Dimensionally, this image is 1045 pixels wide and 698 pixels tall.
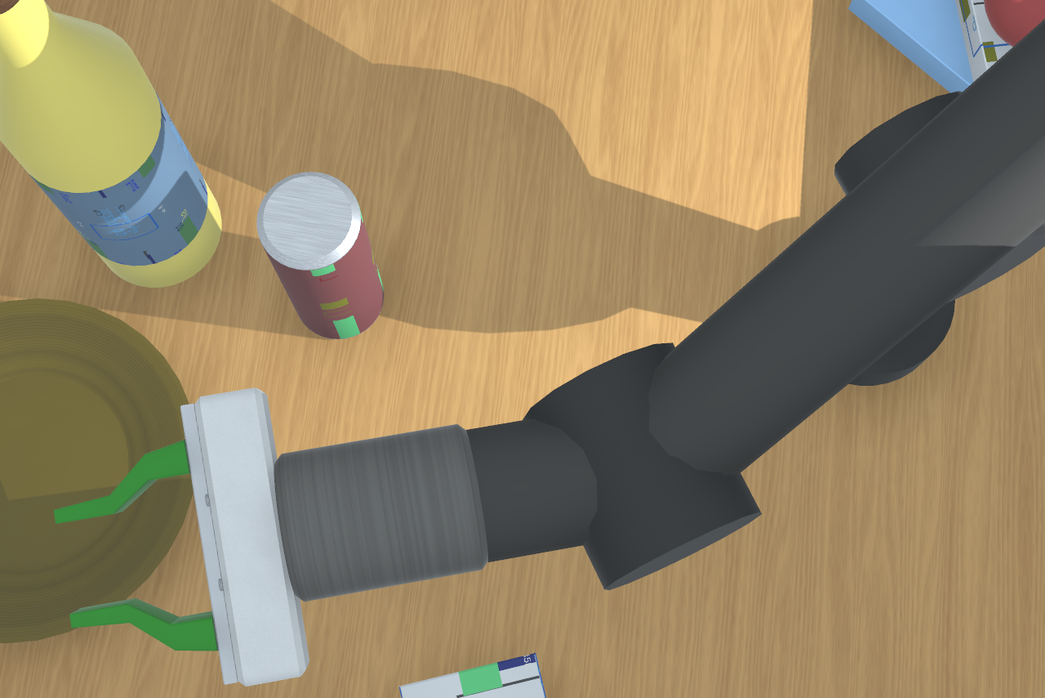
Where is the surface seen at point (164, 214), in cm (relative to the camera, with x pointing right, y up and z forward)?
(-19.3, 7.2, 76.4)

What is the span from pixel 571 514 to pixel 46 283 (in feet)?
1.408

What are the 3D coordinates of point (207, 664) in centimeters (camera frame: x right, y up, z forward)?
(-17.5, -17.5, 78.9)

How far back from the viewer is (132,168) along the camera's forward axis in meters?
0.704

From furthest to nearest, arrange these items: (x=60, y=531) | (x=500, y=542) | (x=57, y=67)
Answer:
(x=60, y=531) > (x=57, y=67) > (x=500, y=542)

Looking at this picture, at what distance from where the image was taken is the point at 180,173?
75.9 cm

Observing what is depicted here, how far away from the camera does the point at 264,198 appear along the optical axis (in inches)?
28.51

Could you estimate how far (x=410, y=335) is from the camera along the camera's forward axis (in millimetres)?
841

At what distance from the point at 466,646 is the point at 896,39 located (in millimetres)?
454

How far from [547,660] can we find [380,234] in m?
0.270

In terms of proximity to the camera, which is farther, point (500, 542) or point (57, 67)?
point (57, 67)

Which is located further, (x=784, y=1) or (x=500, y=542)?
(x=784, y=1)

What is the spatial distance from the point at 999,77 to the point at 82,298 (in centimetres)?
55.5

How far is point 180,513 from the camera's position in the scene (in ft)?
2.606

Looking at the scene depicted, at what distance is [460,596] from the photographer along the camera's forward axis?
800mm

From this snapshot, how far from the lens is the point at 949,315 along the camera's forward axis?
31.84 inches

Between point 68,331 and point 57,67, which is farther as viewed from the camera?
point 68,331

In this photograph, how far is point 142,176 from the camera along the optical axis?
28.19 inches

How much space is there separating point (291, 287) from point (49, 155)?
14.5 centimetres

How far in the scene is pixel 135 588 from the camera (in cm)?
78.3

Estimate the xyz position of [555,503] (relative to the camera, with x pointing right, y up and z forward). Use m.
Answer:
(0.013, -0.061, 0.565)

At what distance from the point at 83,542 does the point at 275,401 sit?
5.23 inches

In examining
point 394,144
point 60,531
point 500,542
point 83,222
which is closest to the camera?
point 500,542
